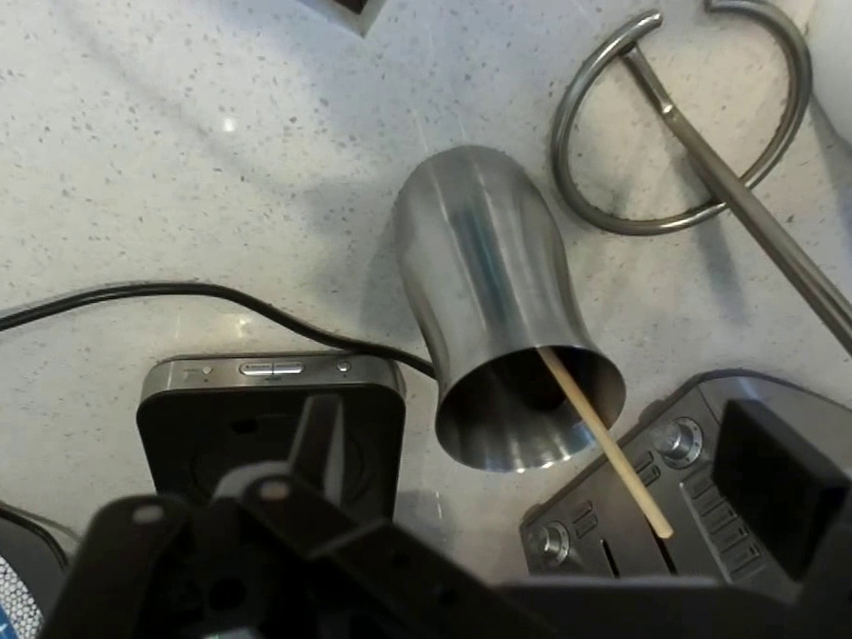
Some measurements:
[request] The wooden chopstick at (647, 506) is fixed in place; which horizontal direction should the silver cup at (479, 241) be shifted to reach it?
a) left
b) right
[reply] b)
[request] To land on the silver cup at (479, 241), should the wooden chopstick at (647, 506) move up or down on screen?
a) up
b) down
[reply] a)
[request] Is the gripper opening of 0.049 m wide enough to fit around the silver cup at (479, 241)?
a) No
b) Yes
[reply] a)
